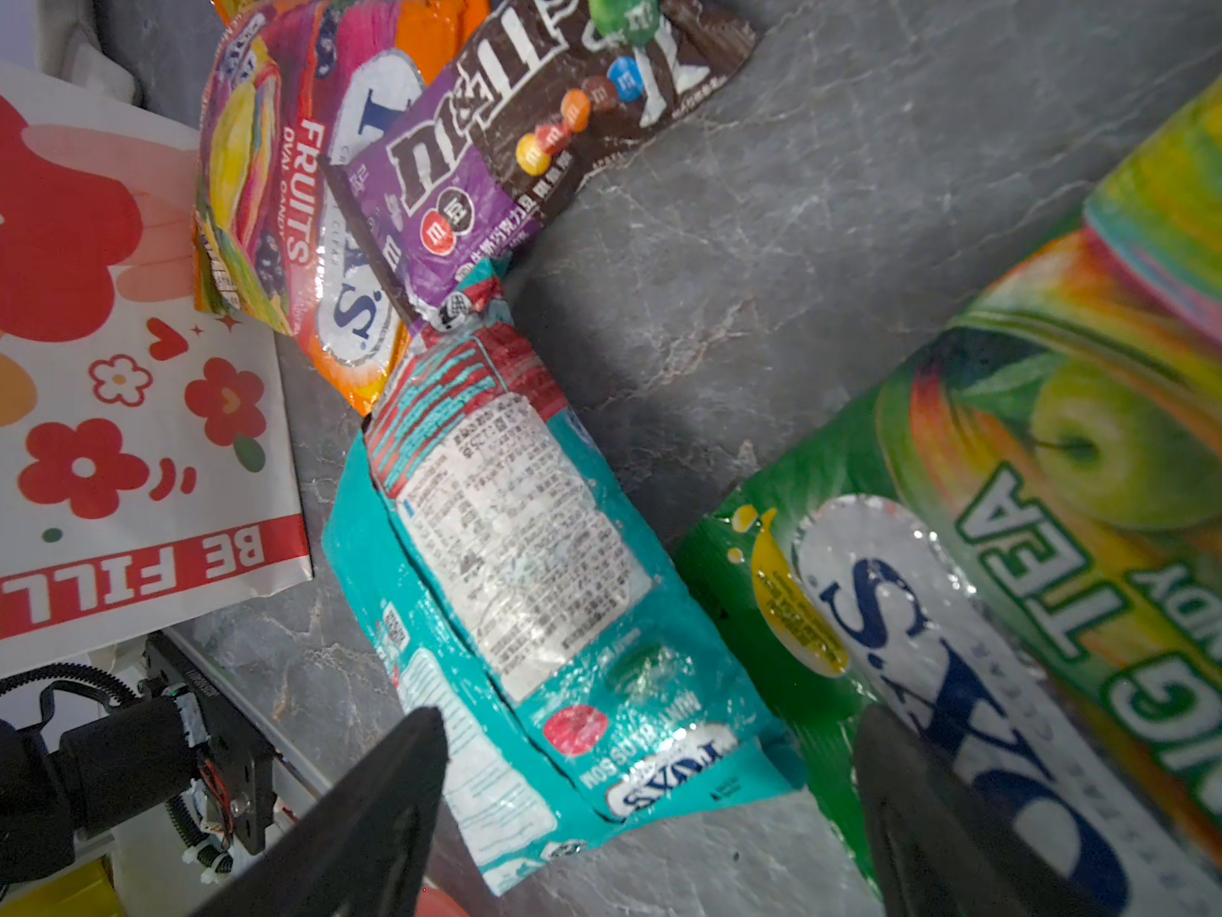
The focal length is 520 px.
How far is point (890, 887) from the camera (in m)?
0.08
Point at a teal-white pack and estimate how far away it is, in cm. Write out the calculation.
Position in the image: (531, 619)
Edge pixels: (378, 404), (646, 822)
Size in the image = sqrt((646 - 378)^2 + (822 - 404)^2) = 497 px
Physical size ≈ 12.0 cm
Depth = focal length * physical size / size in the image = 520 * 12.0 / 497 = 12.6 cm
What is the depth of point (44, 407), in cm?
18.2
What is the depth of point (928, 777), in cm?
7.4
